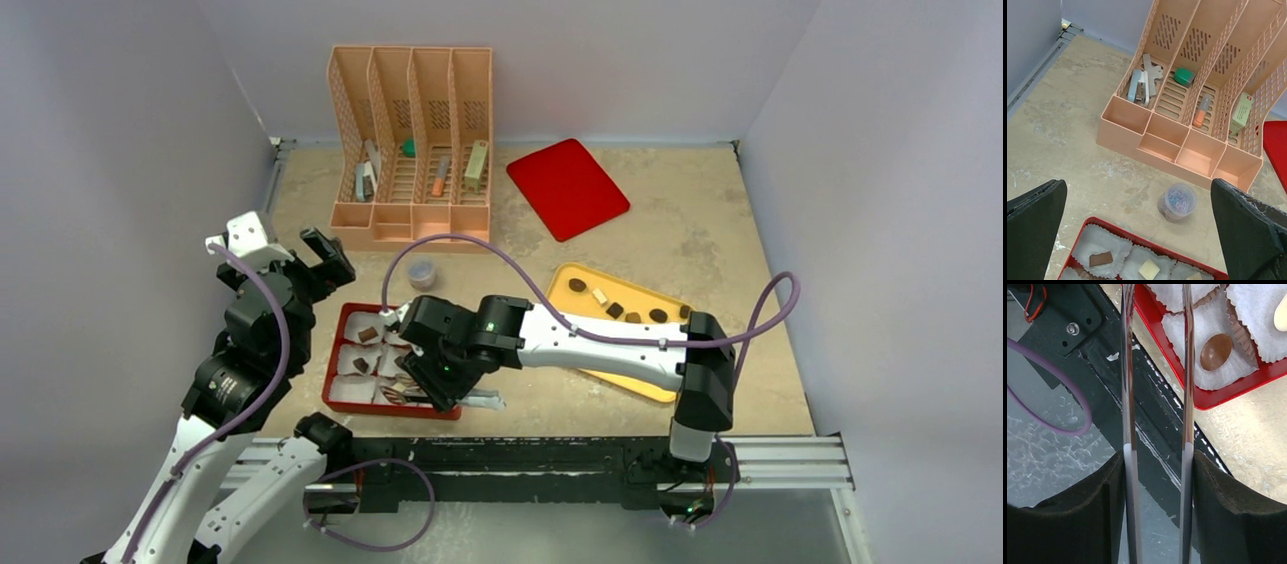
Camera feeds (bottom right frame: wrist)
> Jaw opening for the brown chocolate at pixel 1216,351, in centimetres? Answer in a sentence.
Width-wise, the brown chocolate at pixel 1216,351 comes in at 2.4 centimetres.
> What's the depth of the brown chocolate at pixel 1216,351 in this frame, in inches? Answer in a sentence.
Relative to the camera, the brown chocolate at pixel 1216,351 sits at a depth of 9.0 inches.
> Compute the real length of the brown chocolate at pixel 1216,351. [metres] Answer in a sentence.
At full length, the brown chocolate at pixel 1216,351 measures close to 0.035 metres.
